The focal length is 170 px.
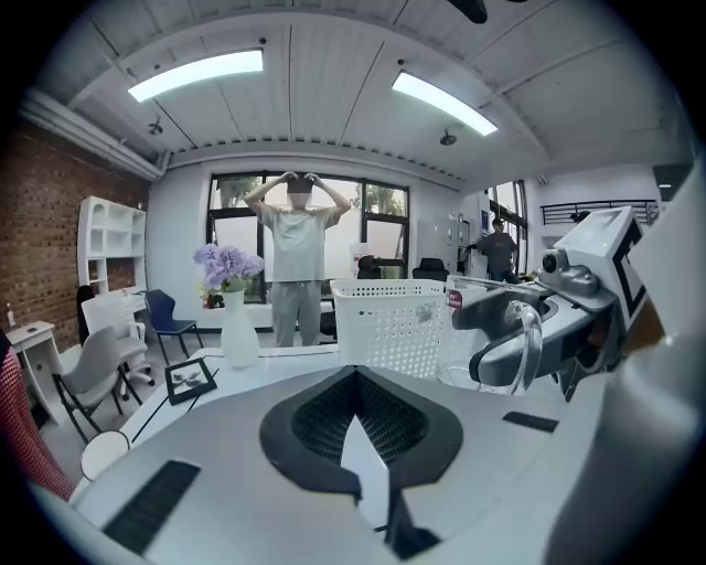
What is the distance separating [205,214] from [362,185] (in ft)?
8.790

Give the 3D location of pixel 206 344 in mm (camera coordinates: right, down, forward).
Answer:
(-1986, 812, 1781)

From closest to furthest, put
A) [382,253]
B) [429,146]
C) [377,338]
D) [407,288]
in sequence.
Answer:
[377,338], [407,288], [429,146], [382,253]

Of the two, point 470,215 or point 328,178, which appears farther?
point 470,215

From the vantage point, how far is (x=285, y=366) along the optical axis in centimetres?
40.0

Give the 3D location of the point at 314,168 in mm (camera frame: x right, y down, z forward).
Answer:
(-603, -1903, 2343)

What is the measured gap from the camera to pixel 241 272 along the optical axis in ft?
1.097

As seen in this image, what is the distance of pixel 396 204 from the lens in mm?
2985

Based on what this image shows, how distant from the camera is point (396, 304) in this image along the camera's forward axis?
0.928ft

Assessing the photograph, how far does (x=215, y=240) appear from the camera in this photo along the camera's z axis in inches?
88.80

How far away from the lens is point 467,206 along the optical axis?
124.06 inches

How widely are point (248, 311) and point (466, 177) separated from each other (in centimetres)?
474.6

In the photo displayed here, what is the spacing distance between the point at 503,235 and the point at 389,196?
2.121m

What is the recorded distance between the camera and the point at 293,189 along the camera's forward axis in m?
1.089

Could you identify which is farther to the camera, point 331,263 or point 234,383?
point 331,263

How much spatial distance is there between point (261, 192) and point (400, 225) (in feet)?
8.787

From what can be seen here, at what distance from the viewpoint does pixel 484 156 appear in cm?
188.5

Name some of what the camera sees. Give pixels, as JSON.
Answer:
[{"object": "clear glass cup", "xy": [491, 337]}]
